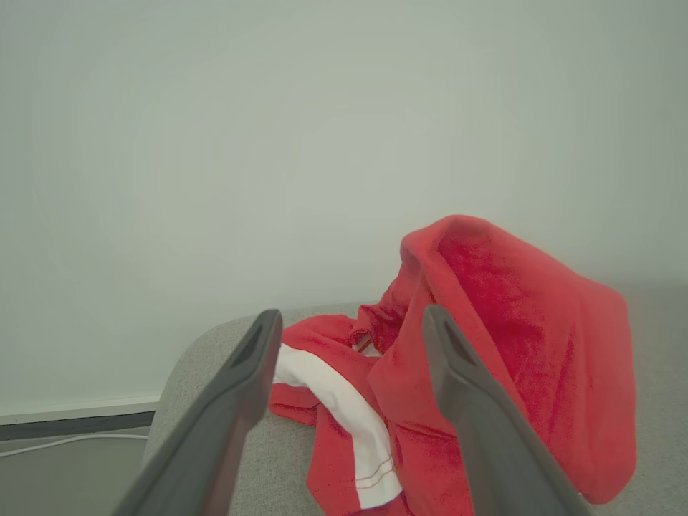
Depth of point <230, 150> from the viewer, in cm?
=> about 45.0 cm
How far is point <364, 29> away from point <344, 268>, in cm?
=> about 32.2 cm
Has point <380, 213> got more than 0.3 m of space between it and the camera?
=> yep
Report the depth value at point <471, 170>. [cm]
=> about 53.1 cm
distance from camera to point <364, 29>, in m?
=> about 0.411 m
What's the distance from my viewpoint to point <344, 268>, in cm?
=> about 58.0 cm
